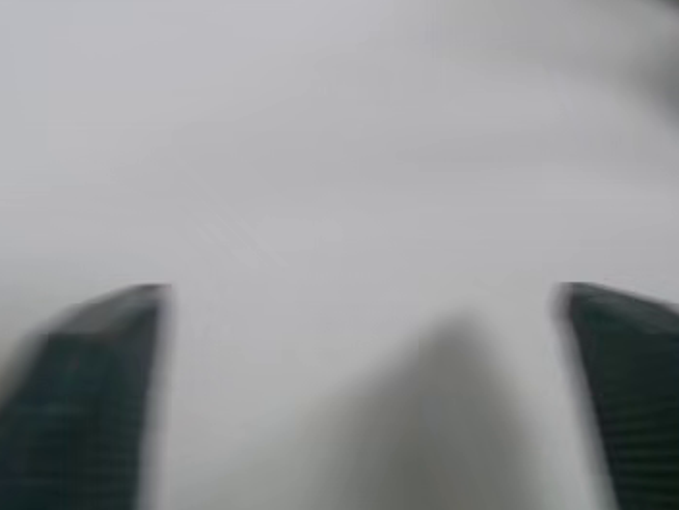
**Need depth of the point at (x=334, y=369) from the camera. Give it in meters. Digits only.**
0.123

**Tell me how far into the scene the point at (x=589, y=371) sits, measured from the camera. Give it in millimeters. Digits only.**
99

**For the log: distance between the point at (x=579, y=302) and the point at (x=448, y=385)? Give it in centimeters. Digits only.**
2.7

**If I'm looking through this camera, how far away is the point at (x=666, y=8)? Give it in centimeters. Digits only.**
19.2

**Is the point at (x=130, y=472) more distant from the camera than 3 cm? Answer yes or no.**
yes

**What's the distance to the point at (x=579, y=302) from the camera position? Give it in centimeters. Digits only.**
10.4

